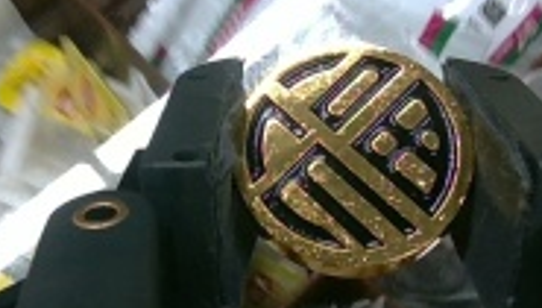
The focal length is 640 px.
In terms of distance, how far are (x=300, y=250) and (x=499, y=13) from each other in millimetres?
119

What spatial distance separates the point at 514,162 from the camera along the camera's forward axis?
0.262 ft

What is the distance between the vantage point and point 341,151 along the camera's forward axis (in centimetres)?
9.8

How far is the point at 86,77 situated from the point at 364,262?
0.319ft

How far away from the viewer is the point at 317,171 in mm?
97

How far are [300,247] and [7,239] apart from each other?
7.7cm

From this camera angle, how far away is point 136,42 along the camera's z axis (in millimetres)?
208

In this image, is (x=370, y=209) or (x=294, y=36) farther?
(x=294, y=36)

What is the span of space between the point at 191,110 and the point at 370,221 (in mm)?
31

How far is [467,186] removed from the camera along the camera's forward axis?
0.310 feet

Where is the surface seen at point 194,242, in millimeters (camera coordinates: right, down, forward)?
(-9, 11, 81)

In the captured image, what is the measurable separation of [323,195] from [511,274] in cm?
2.9

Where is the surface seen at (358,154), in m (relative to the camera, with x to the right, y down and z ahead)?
(0.014, 0.000, 0.098)

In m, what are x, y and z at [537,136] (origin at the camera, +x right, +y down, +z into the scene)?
(0.035, -0.002, 0.081)

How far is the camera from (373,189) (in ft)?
0.312

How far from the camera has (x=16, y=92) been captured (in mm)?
174

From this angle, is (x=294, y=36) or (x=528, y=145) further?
(x=294, y=36)

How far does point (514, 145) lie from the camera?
82mm

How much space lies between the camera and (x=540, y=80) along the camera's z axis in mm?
151
